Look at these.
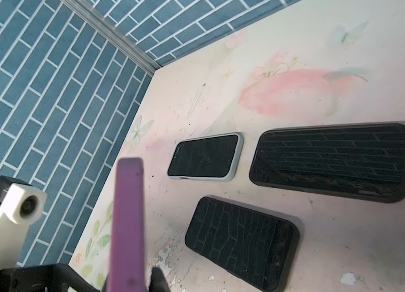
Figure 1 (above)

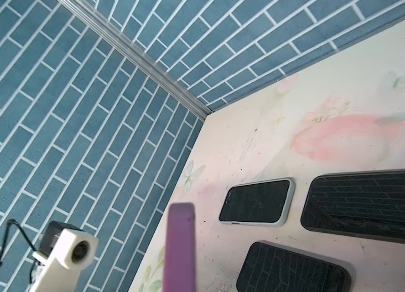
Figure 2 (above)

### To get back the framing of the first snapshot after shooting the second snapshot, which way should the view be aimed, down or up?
Down

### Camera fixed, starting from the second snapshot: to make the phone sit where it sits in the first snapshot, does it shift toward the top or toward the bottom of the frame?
Toward the top

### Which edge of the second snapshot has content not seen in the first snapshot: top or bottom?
Top

